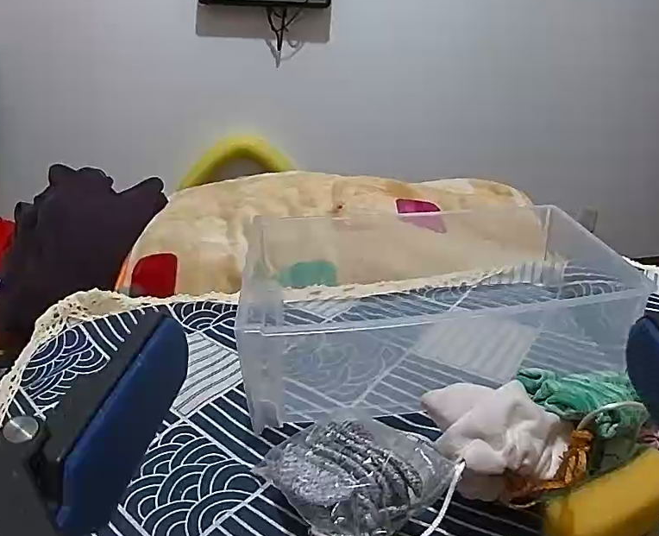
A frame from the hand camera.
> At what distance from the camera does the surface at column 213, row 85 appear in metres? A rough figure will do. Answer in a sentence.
Measured from the camera, the surface at column 213, row 85 is 1.5 meters away.
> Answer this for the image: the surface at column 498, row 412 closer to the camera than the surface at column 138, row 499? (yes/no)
Yes.
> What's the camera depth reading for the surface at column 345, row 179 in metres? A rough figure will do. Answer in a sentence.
The depth at the surface at column 345, row 179 is 1.0 meters.
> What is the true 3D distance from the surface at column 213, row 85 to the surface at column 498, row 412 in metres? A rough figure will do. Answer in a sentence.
A string stretched from the surface at column 213, row 85 to the surface at column 498, row 412 would measure 1.5 meters.
